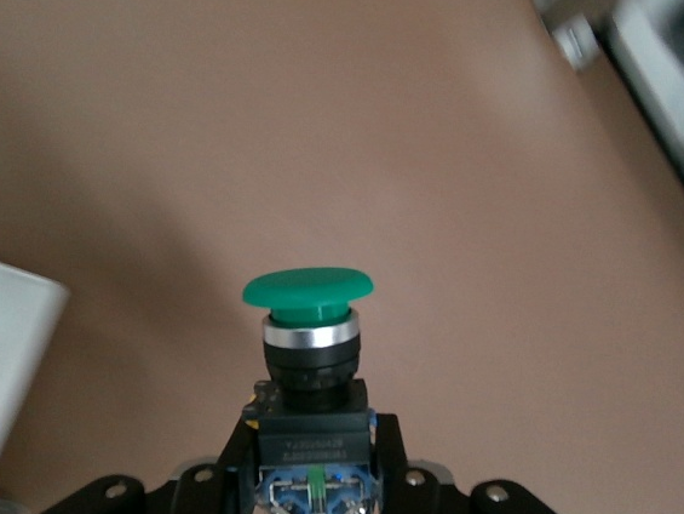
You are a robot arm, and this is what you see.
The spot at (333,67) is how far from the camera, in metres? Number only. 0.370
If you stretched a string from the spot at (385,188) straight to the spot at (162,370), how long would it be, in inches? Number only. 8.7
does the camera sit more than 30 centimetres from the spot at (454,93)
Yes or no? yes
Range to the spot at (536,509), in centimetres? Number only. 10.0
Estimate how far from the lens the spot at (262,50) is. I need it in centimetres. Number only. 35.9
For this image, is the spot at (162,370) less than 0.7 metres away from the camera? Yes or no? yes
